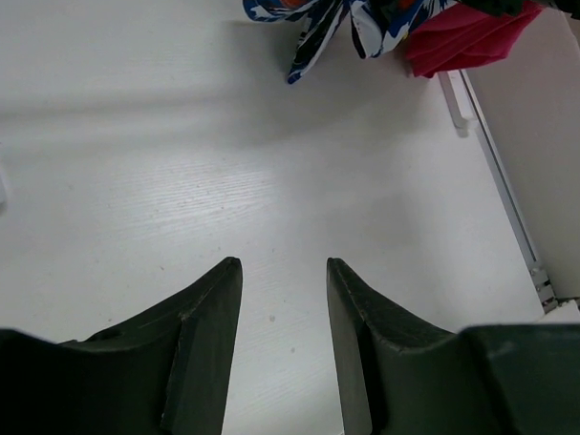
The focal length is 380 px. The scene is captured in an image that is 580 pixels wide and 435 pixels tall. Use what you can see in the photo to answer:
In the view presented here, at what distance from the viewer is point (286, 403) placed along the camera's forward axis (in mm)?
428

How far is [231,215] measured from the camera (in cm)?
46.2

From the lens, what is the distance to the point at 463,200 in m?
0.61

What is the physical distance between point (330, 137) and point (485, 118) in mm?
372

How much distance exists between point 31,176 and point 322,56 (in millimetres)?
423

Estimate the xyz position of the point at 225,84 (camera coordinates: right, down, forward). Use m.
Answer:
(-0.086, -0.179, 0.504)

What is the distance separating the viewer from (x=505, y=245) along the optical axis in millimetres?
627

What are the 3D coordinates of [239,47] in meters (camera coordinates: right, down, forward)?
(-0.071, -0.239, 0.526)

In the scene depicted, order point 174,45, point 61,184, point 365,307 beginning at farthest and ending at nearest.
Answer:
point 174,45, point 61,184, point 365,307

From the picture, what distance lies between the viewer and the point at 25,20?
1.412ft

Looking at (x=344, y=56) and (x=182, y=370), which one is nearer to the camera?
(x=182, y=370)

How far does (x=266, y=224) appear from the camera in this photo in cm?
47.5

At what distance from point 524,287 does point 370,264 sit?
1.014 feet

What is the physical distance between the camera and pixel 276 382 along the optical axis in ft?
1.41

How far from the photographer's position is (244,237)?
0.46m

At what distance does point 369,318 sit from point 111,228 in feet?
1.27

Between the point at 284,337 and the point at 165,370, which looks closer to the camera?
the point at 165,370

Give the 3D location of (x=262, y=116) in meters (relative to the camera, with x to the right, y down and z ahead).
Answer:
(-0.038, -0.137, 0.512)

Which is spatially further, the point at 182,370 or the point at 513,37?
the point at 513,37

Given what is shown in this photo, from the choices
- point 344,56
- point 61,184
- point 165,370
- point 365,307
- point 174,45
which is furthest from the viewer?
point 344,56

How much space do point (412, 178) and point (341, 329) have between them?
1.715 ft

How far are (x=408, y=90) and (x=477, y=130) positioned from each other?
16.0cm

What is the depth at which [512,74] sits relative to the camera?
668 mm
